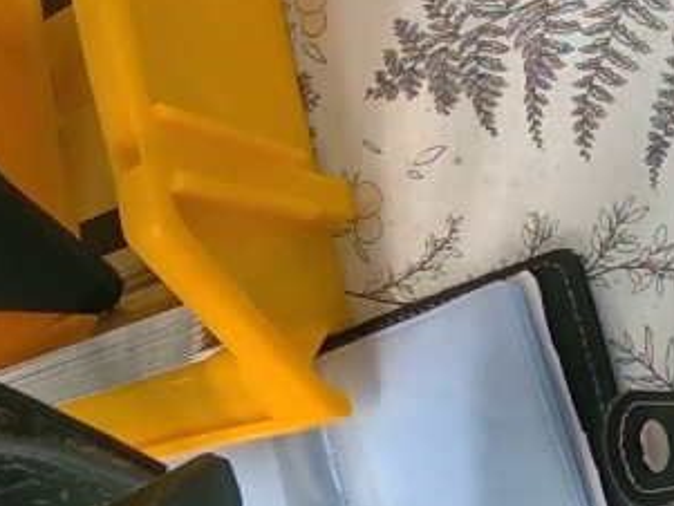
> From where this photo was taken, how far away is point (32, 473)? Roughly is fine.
Close to 19 centimeters.
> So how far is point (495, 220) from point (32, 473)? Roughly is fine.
It's about 12 centimeters.
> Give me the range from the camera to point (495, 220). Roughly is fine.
Estimated at 24 centimeters.
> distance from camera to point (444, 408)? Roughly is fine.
Around 23 centimeters.
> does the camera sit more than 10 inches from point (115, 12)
no
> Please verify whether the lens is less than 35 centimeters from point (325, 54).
yes
